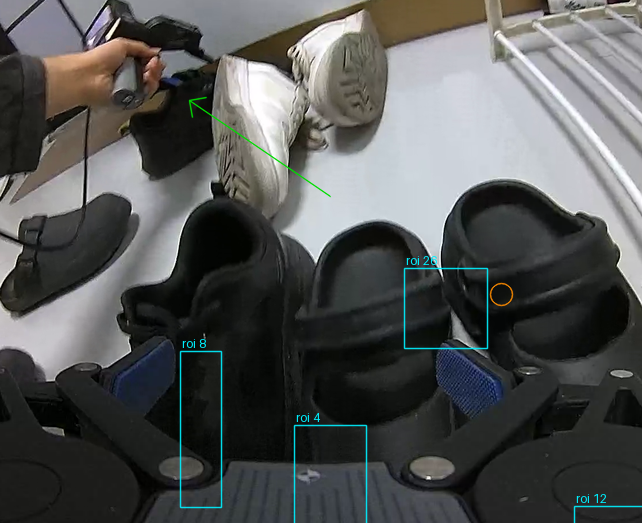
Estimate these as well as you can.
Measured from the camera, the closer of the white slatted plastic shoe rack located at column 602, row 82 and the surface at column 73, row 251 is the white slatted plastic shoe rack located at column 602, row 82.
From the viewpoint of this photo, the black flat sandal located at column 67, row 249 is 51.3 centimeters away.
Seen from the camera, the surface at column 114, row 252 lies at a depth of 54.3 centimeters.
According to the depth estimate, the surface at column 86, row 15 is 56.9 centimeters from the camera.
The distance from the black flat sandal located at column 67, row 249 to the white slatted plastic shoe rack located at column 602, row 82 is 68.2 centimeters.
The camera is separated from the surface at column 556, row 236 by 25.5 centimeters.
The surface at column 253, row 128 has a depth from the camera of 42.1 centimeters.
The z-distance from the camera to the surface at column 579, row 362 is 16.6 centimeters.
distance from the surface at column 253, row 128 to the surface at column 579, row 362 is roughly 36.6 centimeters
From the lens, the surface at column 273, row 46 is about 64.6 centimeters away.
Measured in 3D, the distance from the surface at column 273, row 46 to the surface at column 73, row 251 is 45.2 centimeters.
